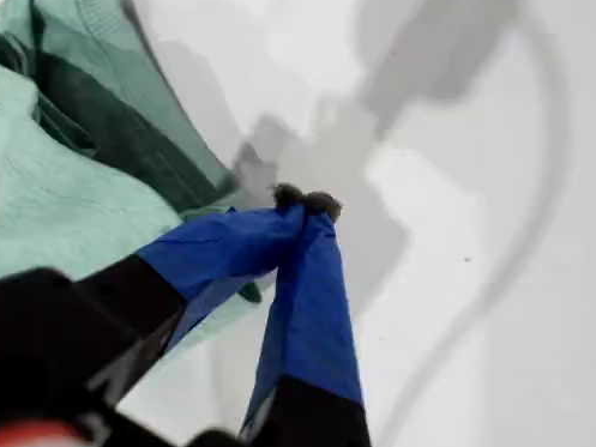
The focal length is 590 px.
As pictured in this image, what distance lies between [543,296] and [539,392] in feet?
0.130

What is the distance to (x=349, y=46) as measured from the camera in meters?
0.235

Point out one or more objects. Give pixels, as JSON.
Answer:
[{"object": "tshirt", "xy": [17, 185]}]

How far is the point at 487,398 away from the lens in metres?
0.240

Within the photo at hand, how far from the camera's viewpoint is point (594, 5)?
0.213 m

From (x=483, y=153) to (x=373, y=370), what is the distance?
100 millimetres

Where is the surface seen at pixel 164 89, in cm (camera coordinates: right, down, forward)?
(-5.6, -5.7, 25.0)

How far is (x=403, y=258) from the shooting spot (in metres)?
0.241

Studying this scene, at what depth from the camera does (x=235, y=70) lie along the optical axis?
0.806 feet

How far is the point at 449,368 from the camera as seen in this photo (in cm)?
24.2

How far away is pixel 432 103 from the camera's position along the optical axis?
0.756ft

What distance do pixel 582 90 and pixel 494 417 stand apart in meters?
0.131

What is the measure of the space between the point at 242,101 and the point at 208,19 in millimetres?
36

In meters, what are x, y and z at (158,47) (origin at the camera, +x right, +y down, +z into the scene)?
(-0.059, -0.074, 0.251)

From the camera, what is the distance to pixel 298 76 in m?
0.241
